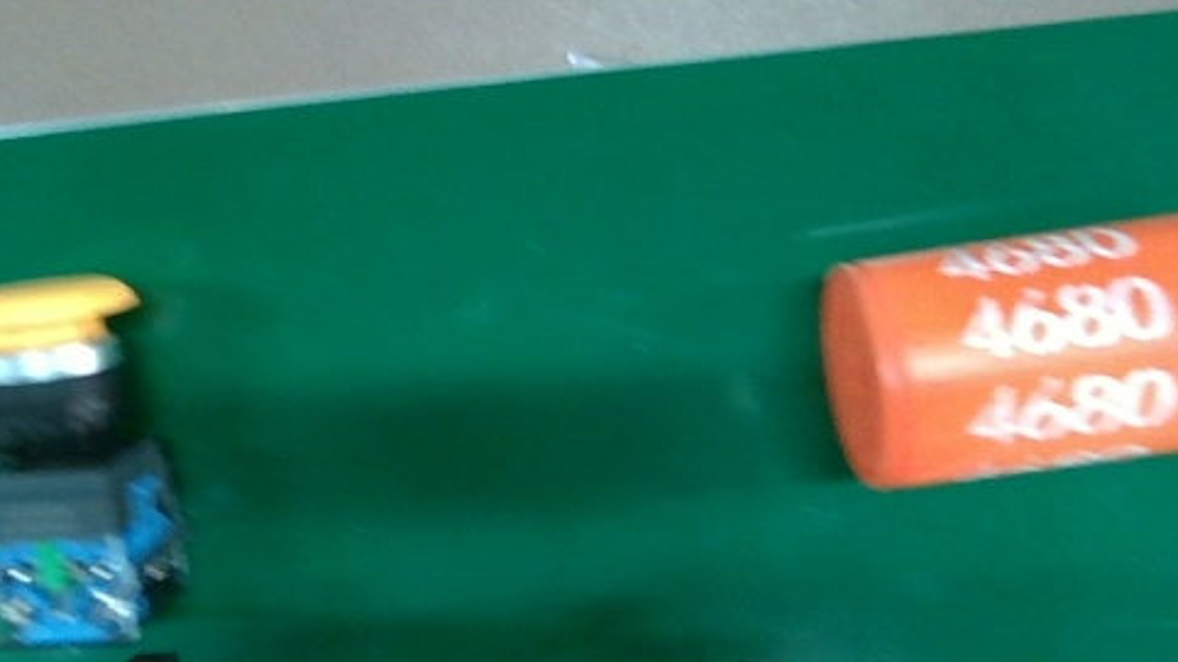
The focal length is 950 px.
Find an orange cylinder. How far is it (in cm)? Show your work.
Location: (1071, 348)
Edges: (1056, 232), (1087, 462)
Span in the image = sqrt((1087 - 1056)^2 + (462 - 232)^2) = 232 px
Actual span: about 4.6 cm
Depth = focal length * actual span / span in the image = 950 * 4.6 / 232 = 18.8 cm
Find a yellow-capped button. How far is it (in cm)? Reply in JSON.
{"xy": [28, 313], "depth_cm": 20.3}
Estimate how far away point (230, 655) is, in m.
0.224
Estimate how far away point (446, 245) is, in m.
0.210
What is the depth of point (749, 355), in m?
0.208
